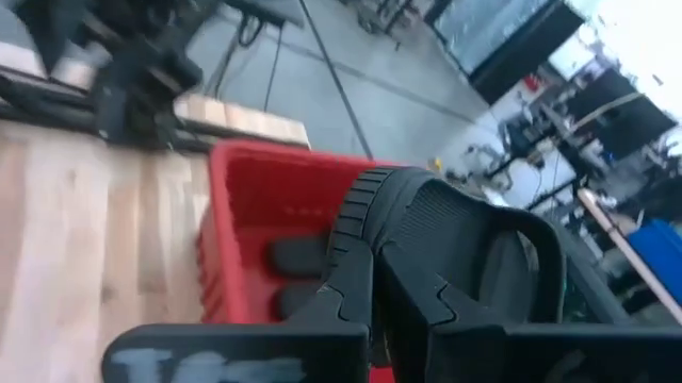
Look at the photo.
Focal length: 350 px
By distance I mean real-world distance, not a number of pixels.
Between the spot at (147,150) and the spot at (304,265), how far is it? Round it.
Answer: 36cm
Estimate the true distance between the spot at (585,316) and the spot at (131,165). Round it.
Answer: 260cm
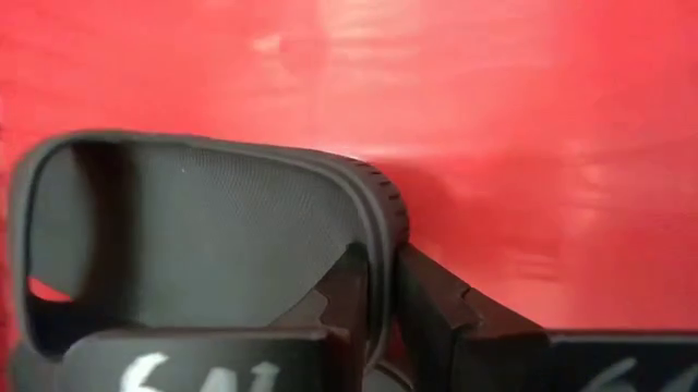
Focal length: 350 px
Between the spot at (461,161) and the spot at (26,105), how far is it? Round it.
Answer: 26cm
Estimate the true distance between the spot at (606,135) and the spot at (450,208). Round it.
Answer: 7cm
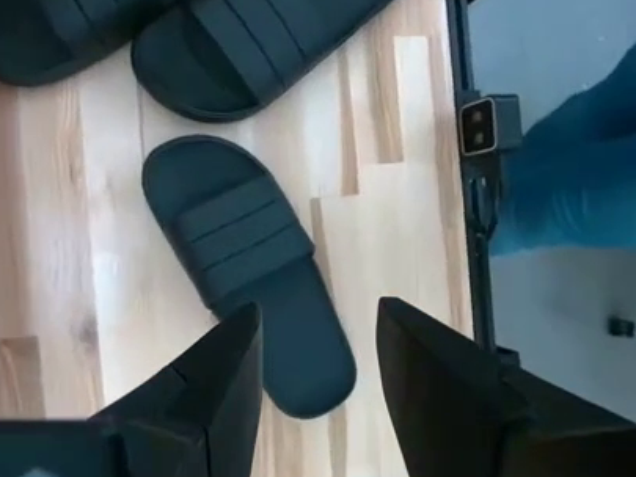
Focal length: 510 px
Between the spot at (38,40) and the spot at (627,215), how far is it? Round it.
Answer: 79cm
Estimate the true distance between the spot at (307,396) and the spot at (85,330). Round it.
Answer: 18cm
